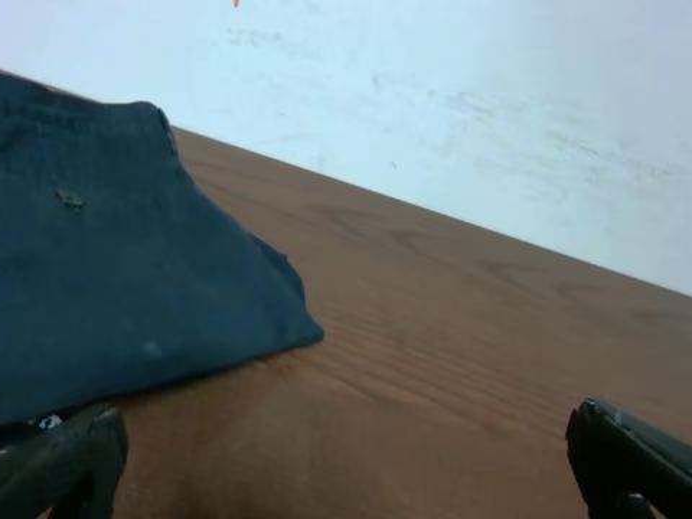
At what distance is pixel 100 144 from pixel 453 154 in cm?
39.1

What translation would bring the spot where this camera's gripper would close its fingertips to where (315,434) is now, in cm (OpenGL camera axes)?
(-1.9, -7.3, -19.1)

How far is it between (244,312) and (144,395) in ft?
0.246

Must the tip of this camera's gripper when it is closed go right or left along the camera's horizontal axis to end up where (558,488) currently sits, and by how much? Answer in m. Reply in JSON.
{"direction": "right", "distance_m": 0.141}

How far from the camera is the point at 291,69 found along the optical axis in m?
0.536

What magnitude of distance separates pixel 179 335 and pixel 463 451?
0.647 feet

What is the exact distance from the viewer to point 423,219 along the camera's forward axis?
23.20 inches

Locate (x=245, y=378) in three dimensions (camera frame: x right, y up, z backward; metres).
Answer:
(-0.065, -0.078, -0.306)

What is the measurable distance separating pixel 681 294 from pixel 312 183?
52.8 centimetres

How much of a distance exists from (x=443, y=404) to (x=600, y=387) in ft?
0.565

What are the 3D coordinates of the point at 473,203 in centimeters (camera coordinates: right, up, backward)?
(16.4, 7.1, -59.9)

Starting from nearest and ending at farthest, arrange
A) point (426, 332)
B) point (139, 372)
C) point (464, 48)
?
point (139, 372)
point (426, 332)
point (464, 48)

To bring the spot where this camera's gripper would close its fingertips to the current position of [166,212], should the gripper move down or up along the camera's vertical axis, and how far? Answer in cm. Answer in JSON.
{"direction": "up", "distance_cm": 6.6}

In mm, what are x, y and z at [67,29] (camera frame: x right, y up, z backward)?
(-325, 268, -542)

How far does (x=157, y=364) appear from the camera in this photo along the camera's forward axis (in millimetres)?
247

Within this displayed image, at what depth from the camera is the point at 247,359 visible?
31.9 centimetres

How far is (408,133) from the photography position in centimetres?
56.0

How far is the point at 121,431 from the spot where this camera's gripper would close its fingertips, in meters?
0.046

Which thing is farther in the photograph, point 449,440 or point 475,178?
point 475,178

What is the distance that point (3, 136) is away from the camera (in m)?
0.285

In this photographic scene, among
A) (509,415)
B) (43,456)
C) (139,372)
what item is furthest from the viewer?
(509,415)

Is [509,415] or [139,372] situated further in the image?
[509,415]

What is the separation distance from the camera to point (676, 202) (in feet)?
1.867

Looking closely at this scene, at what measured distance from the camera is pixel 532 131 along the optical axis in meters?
0.544

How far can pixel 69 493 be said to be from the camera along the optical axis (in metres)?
0.078

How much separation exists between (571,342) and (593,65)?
299 millimetres

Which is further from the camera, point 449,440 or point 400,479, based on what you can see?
point 449,440
